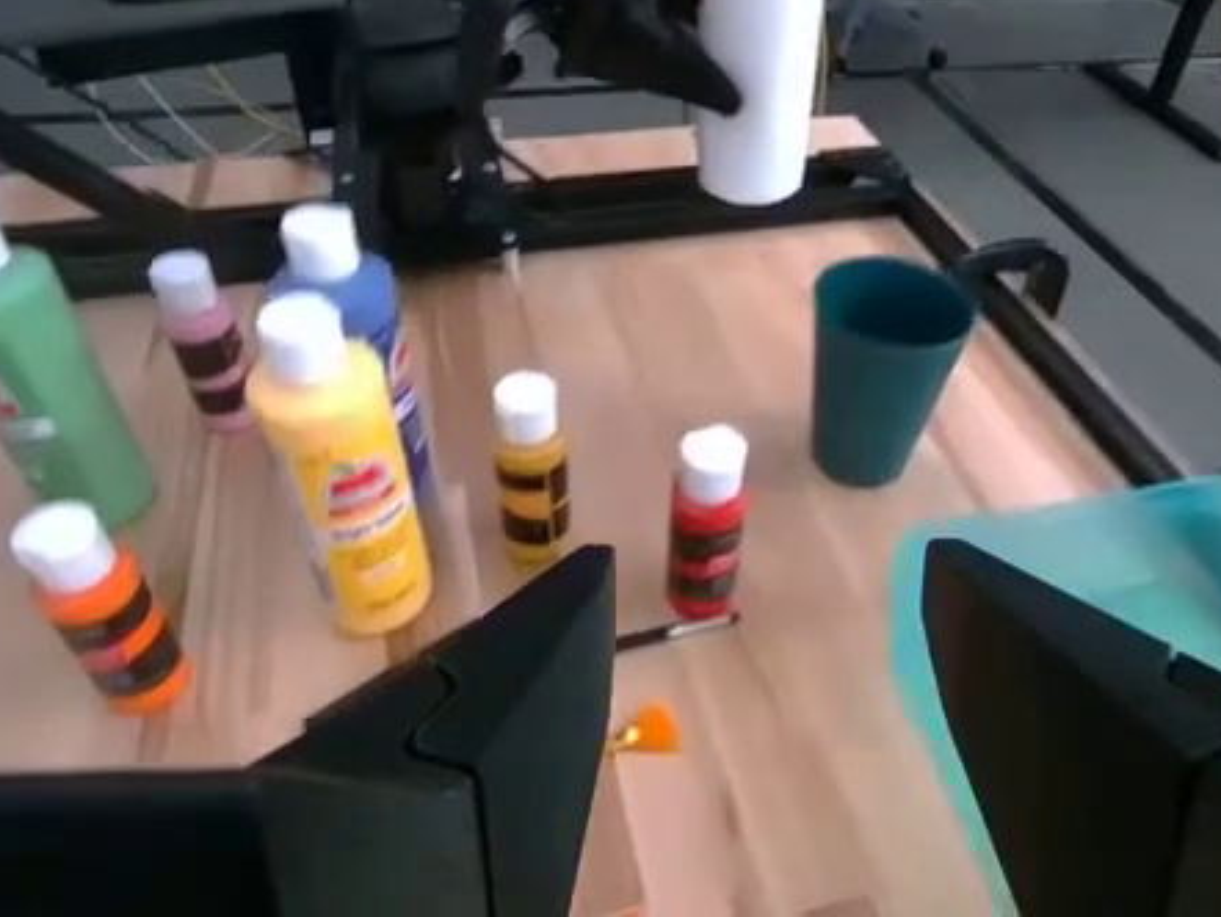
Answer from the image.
When shrinking the frame from the right edge only, which survives the crop longest, the red bottle at 716,448 or the white cap at 59,542?
the white cap

If the image were wrongly displayed as its mirror image, which way would one look from the red bottle at 716,448 to find the large yellow bottle at 316,388, right or left?
right

If a scanner read the photo column by column starting from the left, which would it reach first: the white cap at 59,542 or the large yellow bottle at 316,388?
the white cap

Which of the white cap at 59,542 or the large yellow bottle at 316,388 would a wiper moving downward from the image's top border reach sooner?
the large yellow bottle

